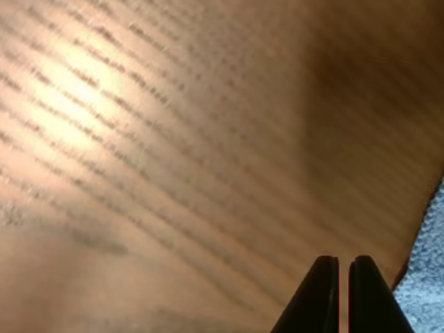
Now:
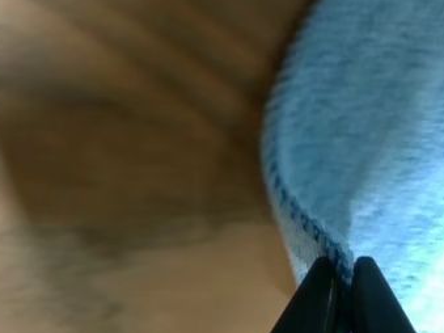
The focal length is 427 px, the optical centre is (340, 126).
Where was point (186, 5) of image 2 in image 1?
[188, 211]
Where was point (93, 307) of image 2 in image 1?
out of view
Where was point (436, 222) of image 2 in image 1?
out of view
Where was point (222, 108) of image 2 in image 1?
[209, 267]
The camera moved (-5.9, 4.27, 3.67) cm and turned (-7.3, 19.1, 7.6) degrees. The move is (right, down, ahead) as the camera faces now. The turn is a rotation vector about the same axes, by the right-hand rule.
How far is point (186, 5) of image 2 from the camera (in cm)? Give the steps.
Match in image 1: (188, 211)
Lens distortion: small
Corrected for the turn = (188, 211) rotated by (7.3, -19.1, -7.6) degrees = (17, 199)
Parallax in y = 199 - 5 = 194 px
Pixels from centre = 199 - 126 = 73 px
Depth = (focal length · move down - pixels from centre · move ahead) / parallax = (427 · 4.27 - 73 · 3.67) / 194 = (1823.29 - 267.91) / 194 = 1555.38 / 194 = 8.0 cm
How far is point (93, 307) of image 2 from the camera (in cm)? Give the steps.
Match in image 1: out of view, so can't triangulate
Depth ≈ 9.5 cm
